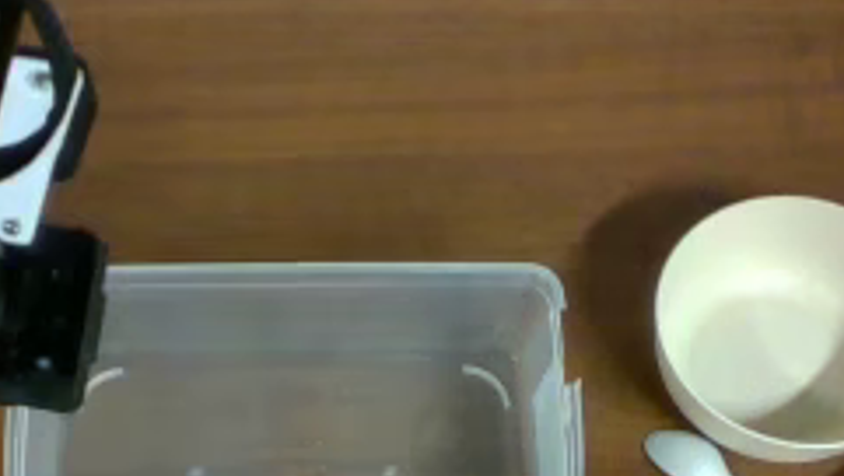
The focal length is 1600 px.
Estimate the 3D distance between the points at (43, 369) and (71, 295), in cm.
2.8
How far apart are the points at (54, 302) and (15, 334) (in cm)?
1.8
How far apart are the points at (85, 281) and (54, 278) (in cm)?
1.1
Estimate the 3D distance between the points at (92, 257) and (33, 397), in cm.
5.4
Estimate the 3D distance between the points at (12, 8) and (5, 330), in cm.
11.9
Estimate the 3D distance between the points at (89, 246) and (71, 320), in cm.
2.7
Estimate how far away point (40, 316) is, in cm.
56.5
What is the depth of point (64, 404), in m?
0.564
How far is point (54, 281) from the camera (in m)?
0.565
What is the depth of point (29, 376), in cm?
56.5
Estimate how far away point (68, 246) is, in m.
0.565
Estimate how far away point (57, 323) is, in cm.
56.4
